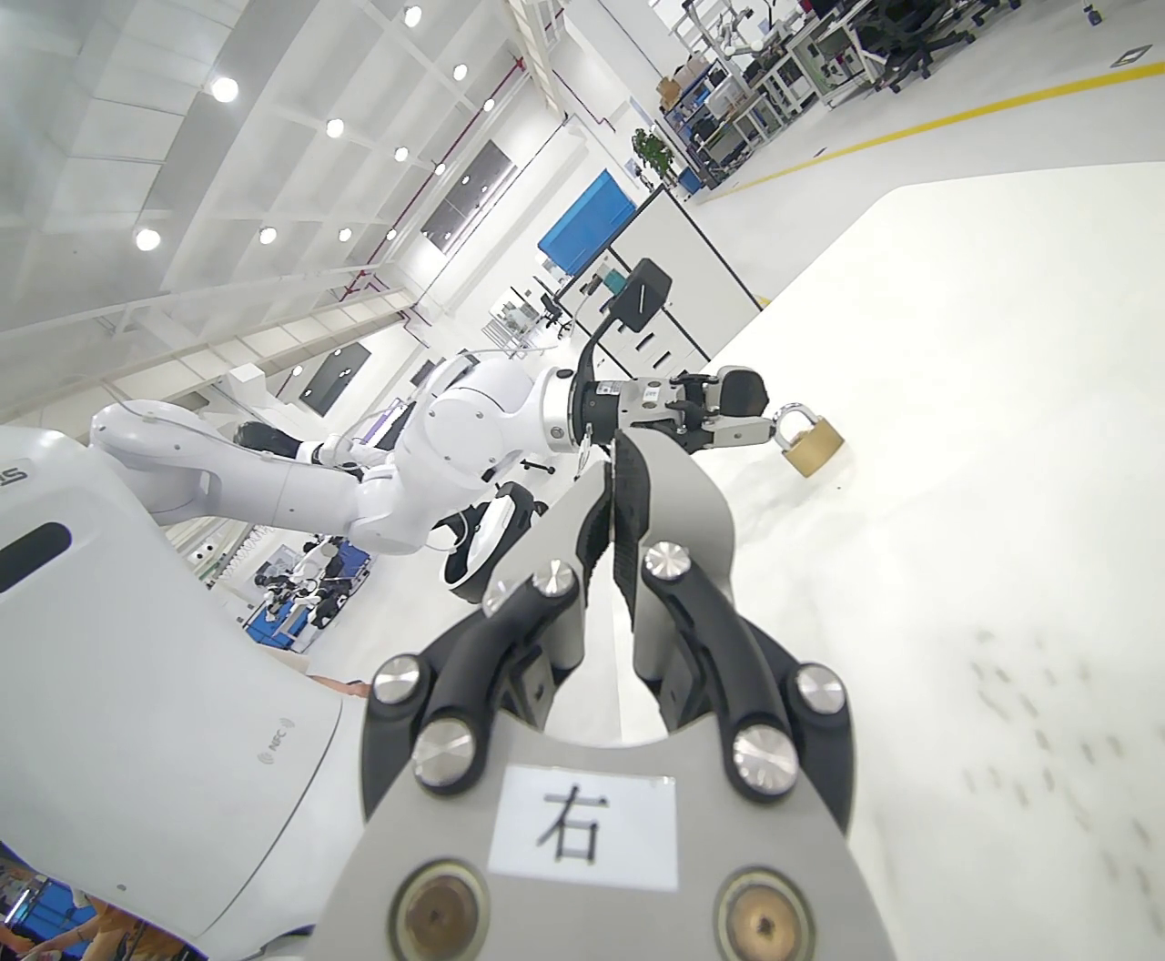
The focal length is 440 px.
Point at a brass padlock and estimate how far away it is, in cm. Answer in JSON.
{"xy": [815, 445], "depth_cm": 35.6}
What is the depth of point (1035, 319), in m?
0.285
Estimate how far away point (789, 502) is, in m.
0.362
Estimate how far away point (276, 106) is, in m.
3.152
